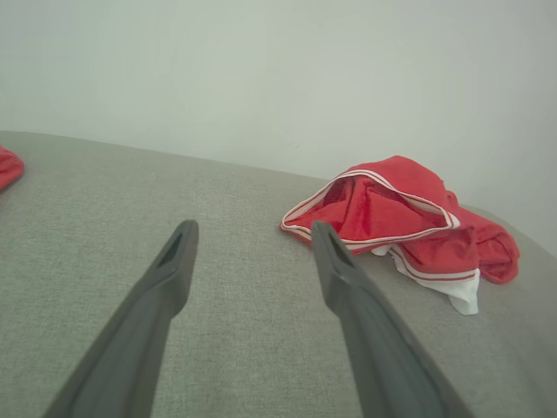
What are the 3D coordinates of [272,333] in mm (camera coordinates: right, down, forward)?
(-4, 100, 220)

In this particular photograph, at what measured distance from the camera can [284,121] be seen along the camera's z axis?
662 millimetres

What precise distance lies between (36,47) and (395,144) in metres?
0.822

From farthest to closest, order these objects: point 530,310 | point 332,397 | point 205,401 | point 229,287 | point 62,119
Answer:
point 62,119 > point 530,310 > point 229,287 > point 332,397 > point 205,401

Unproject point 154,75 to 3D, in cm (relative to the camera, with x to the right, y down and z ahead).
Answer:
(-25.2, -27.4, 54.9)

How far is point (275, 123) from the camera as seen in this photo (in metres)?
0.660

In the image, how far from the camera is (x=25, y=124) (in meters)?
0.529

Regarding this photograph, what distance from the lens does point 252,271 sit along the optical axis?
10.36 inches

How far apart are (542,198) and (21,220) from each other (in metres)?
1.345

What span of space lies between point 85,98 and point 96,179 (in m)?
0.343

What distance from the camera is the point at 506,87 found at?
744 mm

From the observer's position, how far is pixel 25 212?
0.788 ft

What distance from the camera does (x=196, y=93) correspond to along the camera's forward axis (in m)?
0.586

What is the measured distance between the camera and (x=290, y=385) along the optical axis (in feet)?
0.640

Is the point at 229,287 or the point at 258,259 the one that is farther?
the point at 258,259

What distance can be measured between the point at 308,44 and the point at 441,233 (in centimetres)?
48.2

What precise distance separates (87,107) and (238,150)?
33.8 cm

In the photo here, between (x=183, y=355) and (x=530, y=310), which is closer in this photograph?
(x=183, y=355)

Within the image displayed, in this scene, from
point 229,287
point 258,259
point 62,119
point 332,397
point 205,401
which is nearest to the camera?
point 205,401

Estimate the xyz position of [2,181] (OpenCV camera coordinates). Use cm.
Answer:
(-28.8, -3.0, 25.3)

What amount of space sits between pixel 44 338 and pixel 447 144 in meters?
0.910

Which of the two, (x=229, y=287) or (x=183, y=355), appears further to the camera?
(x=229, y=287)

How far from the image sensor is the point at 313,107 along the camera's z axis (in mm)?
661
